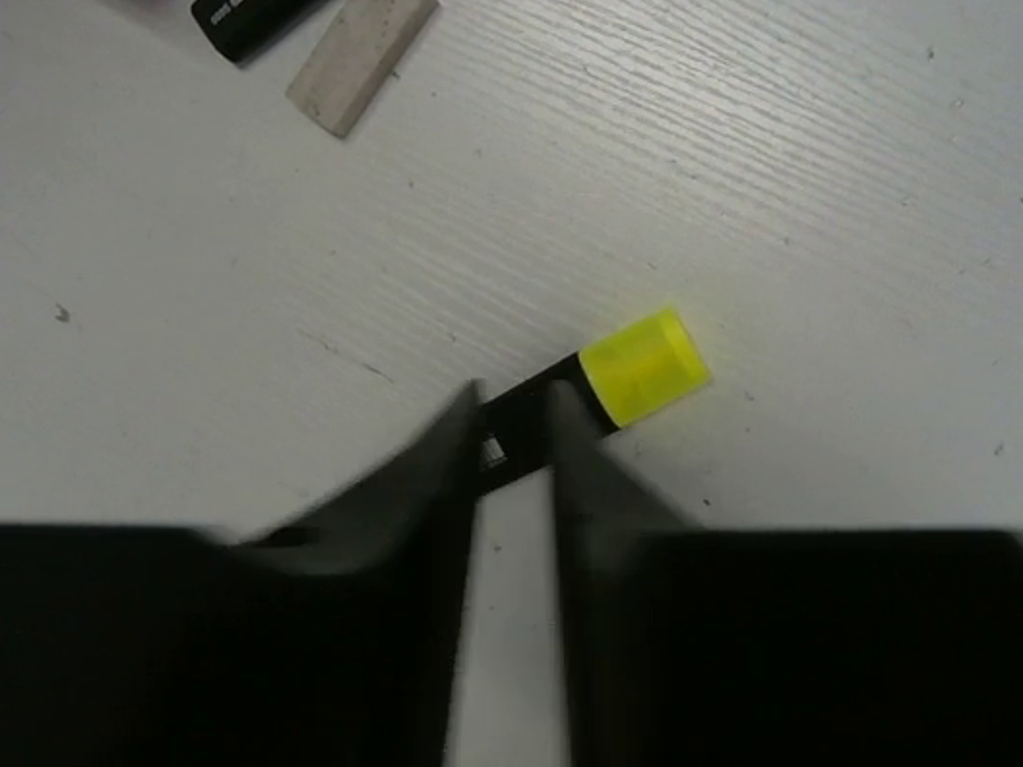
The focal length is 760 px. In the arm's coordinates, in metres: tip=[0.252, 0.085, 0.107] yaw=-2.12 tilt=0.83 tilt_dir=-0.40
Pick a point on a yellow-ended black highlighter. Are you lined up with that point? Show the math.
Yellow-ended black highlighter: at (642, 367)
Going straight down, the gripper lands at: (574, 347)
Error right in the picture ≈ 0.021 m
Error up in the picture ≈ -0.004 m
Picture right, in the arm's axes = (cos(yaw), sin(yaw)) = (cos(-2.12), sin(-2.12)) = (-0.522, -0.853)
Picture up, in the arm's axes = (-sin(yaw), cos(yaw)) = (0.853, -0.522)
Move = error right × picture right + error up × picture up = 0.021 × (-0.522, -0.853) + (-0.004) × (0.853, -0.522) = (-0.014, -0.016) m
New position = tip + move = (0.252, 0.085) + (-0.014, -0.016) = (0.238, 0.069) m
Length of the move = √((-0.014)² + (-0.016)²) = 0.021 m
Lined up (within 0.02 m)? 0.021 ≥ 0.02, so no
